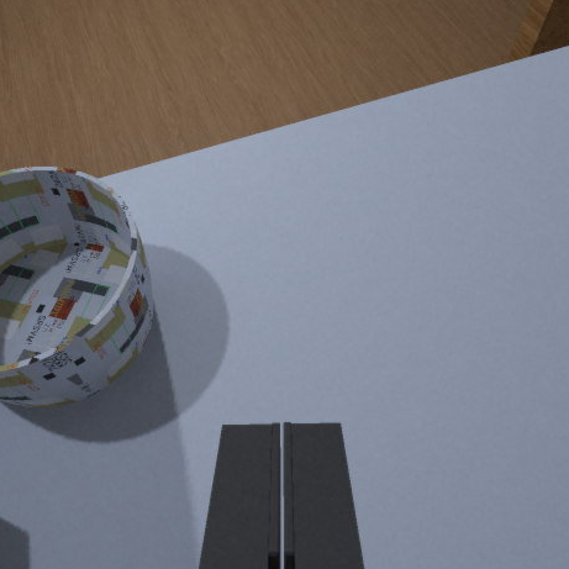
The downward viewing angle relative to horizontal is 59°.
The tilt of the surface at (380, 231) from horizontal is 0°.
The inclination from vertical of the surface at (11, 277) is 90°.
